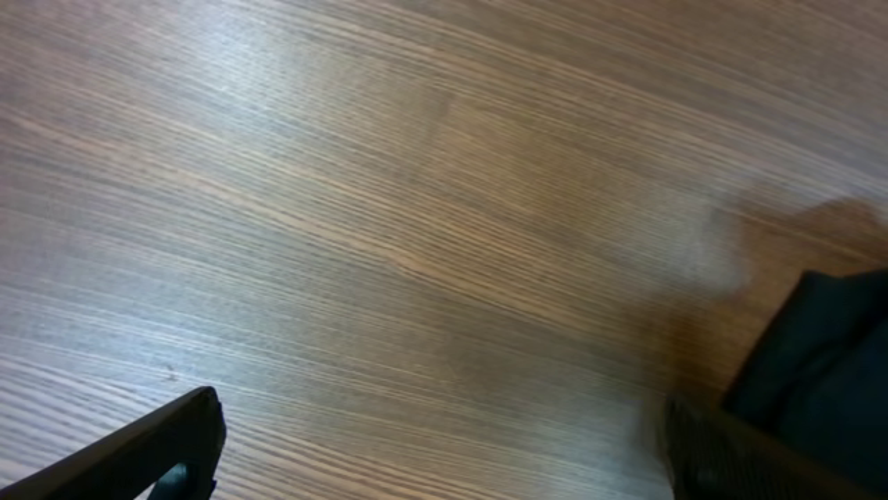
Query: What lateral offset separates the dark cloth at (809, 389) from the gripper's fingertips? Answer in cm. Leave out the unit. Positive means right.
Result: 21.0
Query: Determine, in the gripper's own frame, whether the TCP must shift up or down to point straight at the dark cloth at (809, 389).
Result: down
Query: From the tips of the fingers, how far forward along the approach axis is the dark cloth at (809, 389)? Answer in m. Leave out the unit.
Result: 0.125
